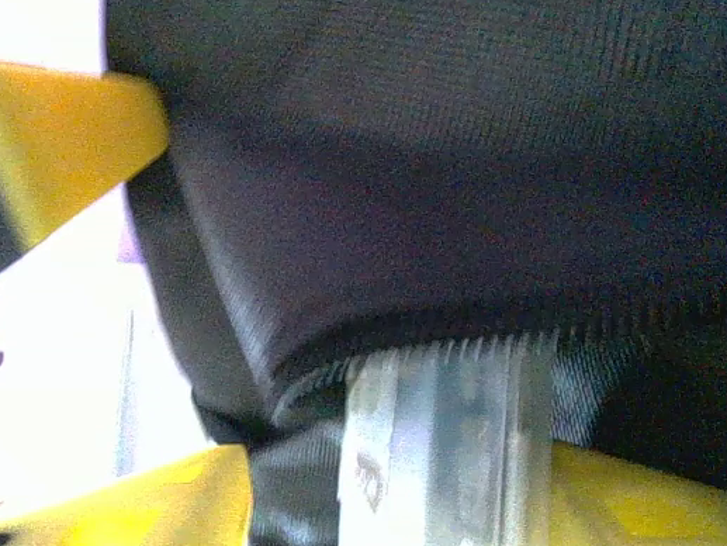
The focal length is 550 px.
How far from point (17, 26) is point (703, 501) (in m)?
0.712

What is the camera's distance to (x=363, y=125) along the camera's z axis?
85 mm

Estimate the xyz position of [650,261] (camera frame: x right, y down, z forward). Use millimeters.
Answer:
(34, -1, 64)

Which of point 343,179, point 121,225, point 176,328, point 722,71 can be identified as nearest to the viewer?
point 722,71

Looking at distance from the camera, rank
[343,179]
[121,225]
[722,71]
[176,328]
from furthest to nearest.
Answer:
[121,225], [176,328], [343,179], [722,71]

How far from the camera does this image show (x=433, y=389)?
6.9 cm

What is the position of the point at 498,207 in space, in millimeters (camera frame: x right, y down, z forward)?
(17, -8, 70)

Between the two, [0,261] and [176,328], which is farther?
[176,328]

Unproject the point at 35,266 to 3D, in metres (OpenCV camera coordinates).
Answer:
(-0.368, -0.007, 0.615)

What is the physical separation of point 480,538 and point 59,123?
0.323 feet

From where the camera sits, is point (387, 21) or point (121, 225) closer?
point (387, 21)

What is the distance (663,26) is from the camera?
0.061 m

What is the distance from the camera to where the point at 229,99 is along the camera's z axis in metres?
0.103

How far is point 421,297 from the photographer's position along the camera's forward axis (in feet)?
0.225

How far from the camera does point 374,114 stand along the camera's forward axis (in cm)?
8.3

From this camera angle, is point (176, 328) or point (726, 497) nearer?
point (726, 497)

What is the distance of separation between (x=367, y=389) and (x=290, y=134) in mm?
45

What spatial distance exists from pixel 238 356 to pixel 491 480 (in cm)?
8.4

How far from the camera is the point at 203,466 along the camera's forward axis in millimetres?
83

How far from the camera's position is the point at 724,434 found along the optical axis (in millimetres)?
74

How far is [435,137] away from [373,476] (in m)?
0.048

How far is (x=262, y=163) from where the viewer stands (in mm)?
94
